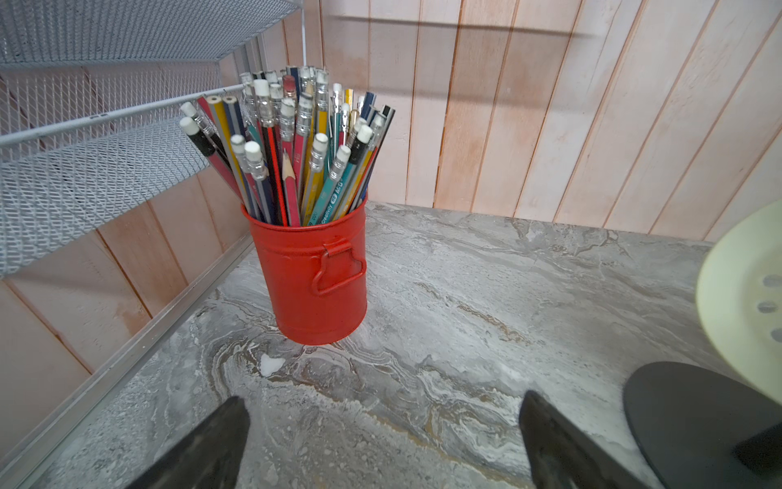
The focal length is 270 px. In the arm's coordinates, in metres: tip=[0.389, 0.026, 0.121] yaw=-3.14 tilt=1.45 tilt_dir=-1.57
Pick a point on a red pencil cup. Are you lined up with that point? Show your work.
Red pencil cup: at (313, 258)
Where the gripper would land if lowered straight down: below the image
Gap right in the image ≈ -0.048 m
Gap up in the image ≈ 0.102 m
Image right, in the arm's axes = (cos(yaw), sin(yaw)) = (cos(-3.14), sin(-3.14)) = (-1.000, -0.002)
Image up, in the arm's axes = (-sin(yaw), cos(yaw)) = (0.002, -1.000)
Move = gap right × image right + gap up × image up = -0.048 × (-1.000, -0.002) + 0.102 × (0.002, -1.000) = (0.048, -0.102) m
Target = tip + move = (0.389, 0.026) + (0.048, -0.102) = (0.437, -0.076) m
Length of the move = √(0.048² + (-0.102)²) = 0.113 m
Lined up (within 0.02 m)? 0.113 ≥ 0.02, so no
